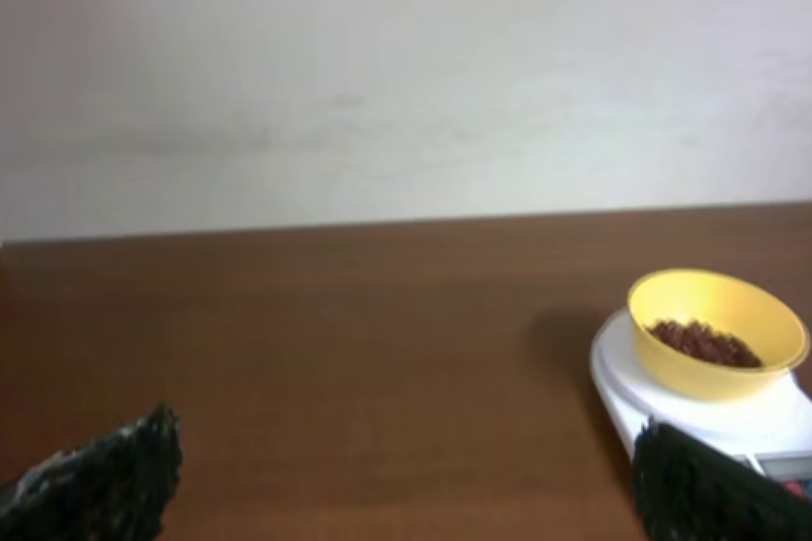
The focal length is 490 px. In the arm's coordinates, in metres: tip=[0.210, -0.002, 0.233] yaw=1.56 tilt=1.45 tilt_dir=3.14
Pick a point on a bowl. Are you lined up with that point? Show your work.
Bowl: pixel (678, 293)
Spot straight below the gripper: below the picture
Offset right in the picture ≈ 0.219 m
Offset up in the picture ≈ 0.280 m
Picture right, in the arm's axes = (cos(yaw), sin(yaw)) = (cos(1.56), sin(1.56)) = (0.011, 1.000)
Picture up, in the arm's axes = (-sin(yaw), cos(yaw)) = (-1.000, 0.011)
Move = offset right × picture right + offset up × picture up = 0.219 × (0.011, 1.000) + 0.280 × (-1.000, 0.011) = (-0.278, 0.222) m
New position = tip + move = (0.210, -0.002) + (-0.278, 0.222) = (-0.068, 0.220) m
Distance to move = √((-0.278)² + 0.222²) = 0.356 m
Lined up (within 0.02 m)? 0.356 ≥ 0.02, so no
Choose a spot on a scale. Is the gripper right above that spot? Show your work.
Scale: pixel (768, 428)
Spot straight below the gripper: below the picture
Offset right in the picture ≈ 0.247 m
Offset up in the picture ≈ 0.172 m
Picture right, in the arm's axes = (cos(yaw), sin(yaw)) = (cos(1.56), sin(1.56)) = (0.011, 1.000)
Picture up, in the arm's axes = (-sin(yaw), cos(yaw)) = (-1.000, 0.011)
Move = offset right × picture right + offset up × picture up = 0.247 × (0.011, 1.000) + 0.172 × (-1.000, 0.011) = (-0.169, 0.249) m
New position = tip + move = (0.210, -0.002) + (-0.169, 0.249) = (0.041, 0.247) m
Distance to move = √((-0.169)² + 0.249²) = 0.301 m
Lined up (within 0.02 m)? 0.301 ≥ 0.02, so no
